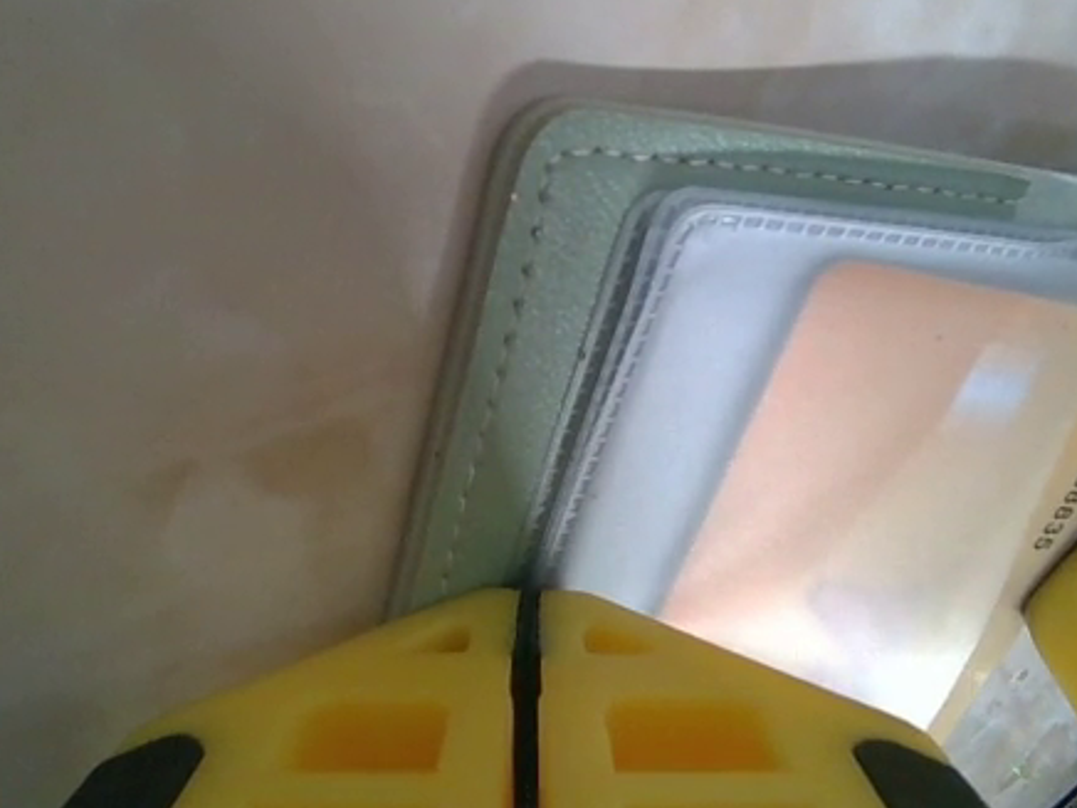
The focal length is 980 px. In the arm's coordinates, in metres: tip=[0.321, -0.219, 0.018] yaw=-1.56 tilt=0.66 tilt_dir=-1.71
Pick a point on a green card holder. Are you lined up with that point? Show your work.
Green card holder: pixel (487, 399)
Going straight down, the gripper lands at: (501, 608)
Offset right in the picture: about -0.003 m
Offset up in the picture: about 0.029 m
Picture right, in the arm's axes = (cos(yaw), sin(yaw)) = (cos(-1.56), sin(-1.56)) = (0.011, -1.000)
Picture up, in the arm's axes = (-sin(yaw), cos(yaw)) = (1.000, 0.011)
Move = offset right * picture right + offset up * picture up = -0.003 * (0.011, -1.000) + 0.029 * (1.000, 0.011) = (0.029, 0.003) m
Goal = tip + move = (0.321, -0.219) + (0.029, 0.003) = (0.350, -0.216) m
Distance to move = sqrt(0.029^2 + 0.003^2) = 0.029 m
Lined up (within 0.02 m)? 0.029 >= 0.02, so no
